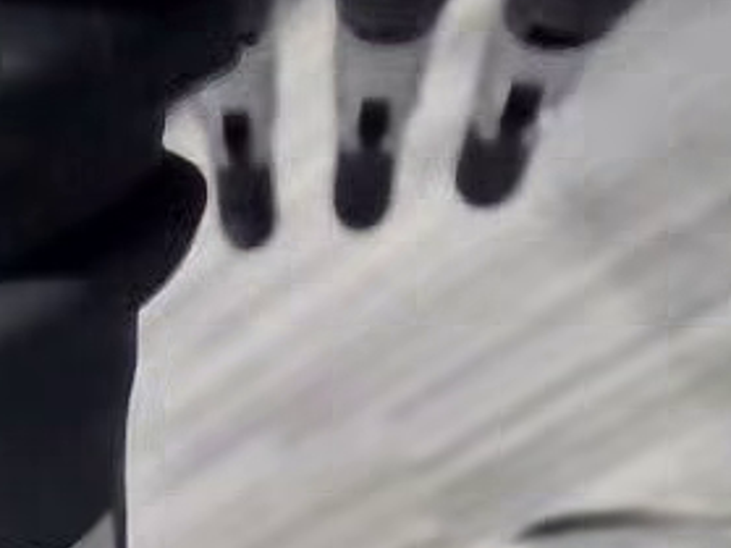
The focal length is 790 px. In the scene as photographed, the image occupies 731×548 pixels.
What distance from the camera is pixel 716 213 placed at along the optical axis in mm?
569

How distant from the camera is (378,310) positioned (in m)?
0.681

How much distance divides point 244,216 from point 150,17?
0.118 metres

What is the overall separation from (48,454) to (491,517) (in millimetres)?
569

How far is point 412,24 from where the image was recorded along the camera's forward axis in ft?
0.435

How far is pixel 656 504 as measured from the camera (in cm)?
54.2

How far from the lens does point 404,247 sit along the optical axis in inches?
26.83

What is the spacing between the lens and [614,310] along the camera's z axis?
58.6cm

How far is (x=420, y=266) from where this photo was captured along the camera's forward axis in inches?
26.39

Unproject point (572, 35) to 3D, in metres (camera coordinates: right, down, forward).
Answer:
(0.035, -0.041, 0.143)

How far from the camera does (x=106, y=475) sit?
0.073 meters

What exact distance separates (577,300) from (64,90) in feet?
1.893

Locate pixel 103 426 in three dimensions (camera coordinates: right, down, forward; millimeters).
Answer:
(-24, 14, 70)

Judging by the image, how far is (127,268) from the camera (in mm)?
63

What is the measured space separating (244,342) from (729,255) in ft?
1.365

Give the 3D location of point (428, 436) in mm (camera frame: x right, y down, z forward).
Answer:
(48, 131, 634)

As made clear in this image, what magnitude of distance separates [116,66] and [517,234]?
59.8 centimetres
